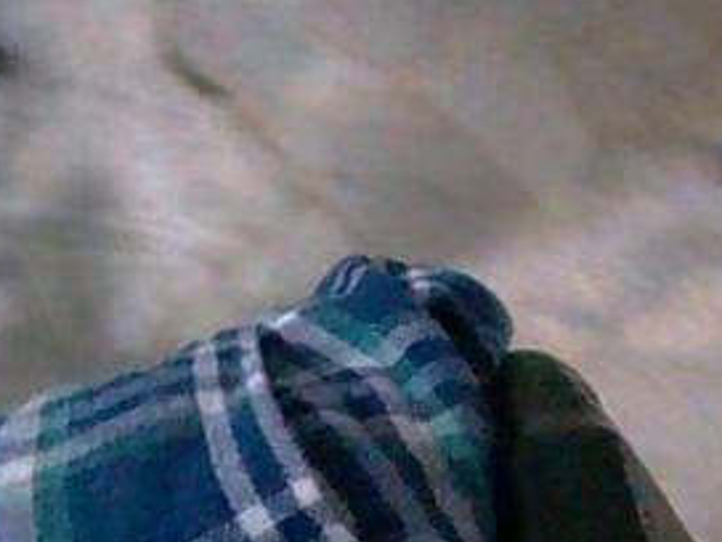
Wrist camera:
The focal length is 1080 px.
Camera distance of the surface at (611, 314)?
~77.9 centimetres
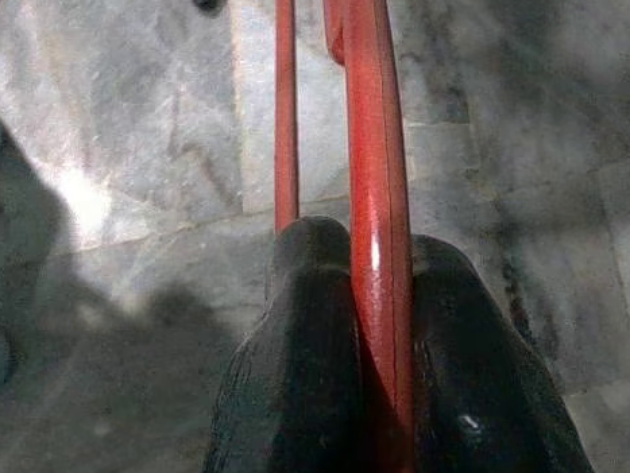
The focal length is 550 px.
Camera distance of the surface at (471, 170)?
~71.2 centimetres
